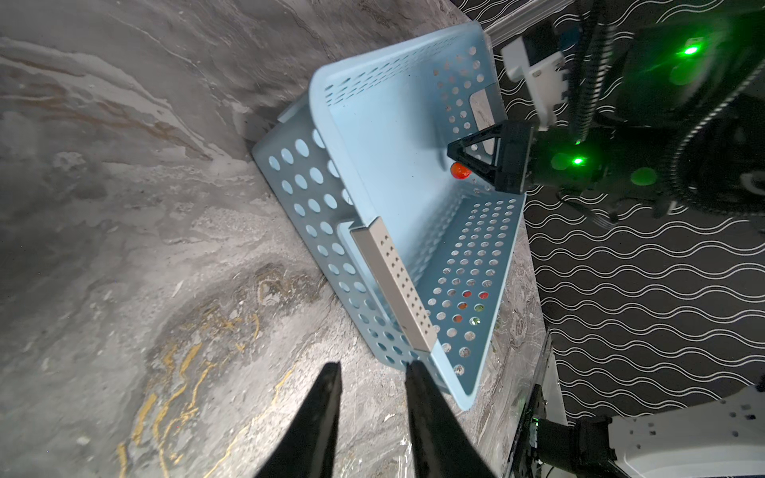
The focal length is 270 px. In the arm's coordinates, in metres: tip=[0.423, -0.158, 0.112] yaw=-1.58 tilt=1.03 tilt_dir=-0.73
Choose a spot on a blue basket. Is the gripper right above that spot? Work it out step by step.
Blue basket: pixel (450, 221)
Going straight down, the gripper lands at: (254, 345)
Gap right in the picture ~ 0.249 m
Gap up in the picture ~ 0.119 m
Picture right, in the arm's axes = (cos(yaw), sin(yaw)) = (cos(-1.58), sin(-1.58)) = (-0.009, -1.000)
Picture up, in the arm's axes = (-sin(yaw), cos(yaw)) = (1.000, -0.009)
Move = gap right * picture right + gap up * picture up = 0.249 * (-0.009, -1.000) + 0.119 * (1.000, -0.009) = (0.117, -0.250) m
Goal = tip + move = (0.423, -0.158) + (0.117, -0.250) = (0.540, -0.408) m
Length of the move = sqrt(0.117**2 + (-0.250)**2) = 0.276 m
Lined up (within 0.02 m)? 0.276 >= 0.02, so no
